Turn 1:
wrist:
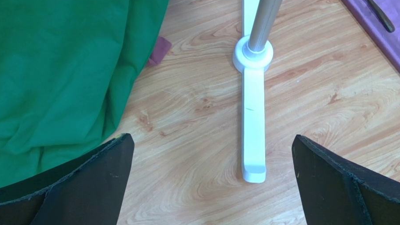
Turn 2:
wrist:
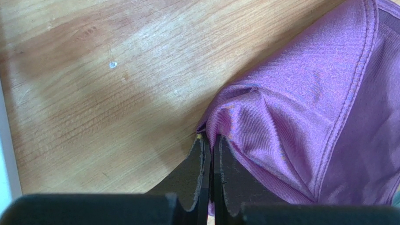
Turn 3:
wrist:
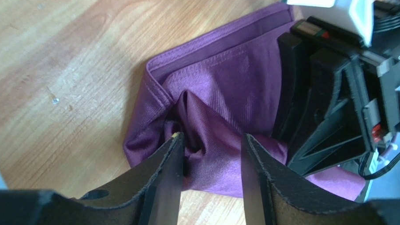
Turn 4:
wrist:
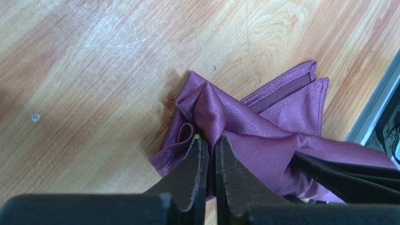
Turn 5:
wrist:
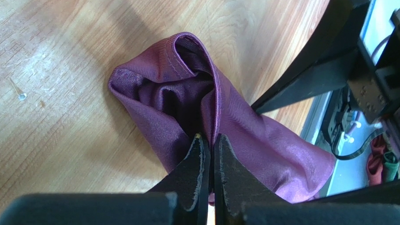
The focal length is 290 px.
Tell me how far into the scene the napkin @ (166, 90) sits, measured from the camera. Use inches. 6.0
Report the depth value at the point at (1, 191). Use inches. 4.4
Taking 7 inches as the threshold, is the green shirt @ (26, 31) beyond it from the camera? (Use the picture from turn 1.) Yes
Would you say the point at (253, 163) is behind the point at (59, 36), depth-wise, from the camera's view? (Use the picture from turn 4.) Yes
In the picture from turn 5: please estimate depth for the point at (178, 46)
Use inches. 5.8
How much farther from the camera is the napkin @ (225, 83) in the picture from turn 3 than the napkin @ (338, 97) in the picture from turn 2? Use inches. 1.6
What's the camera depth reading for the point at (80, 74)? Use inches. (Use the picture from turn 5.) 5.1
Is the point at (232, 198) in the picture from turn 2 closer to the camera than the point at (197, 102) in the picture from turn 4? Yes
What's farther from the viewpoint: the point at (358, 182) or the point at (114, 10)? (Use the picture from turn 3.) point at (358, 182)
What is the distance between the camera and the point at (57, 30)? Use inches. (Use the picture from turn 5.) 4.7
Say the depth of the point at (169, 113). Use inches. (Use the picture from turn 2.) 5.6
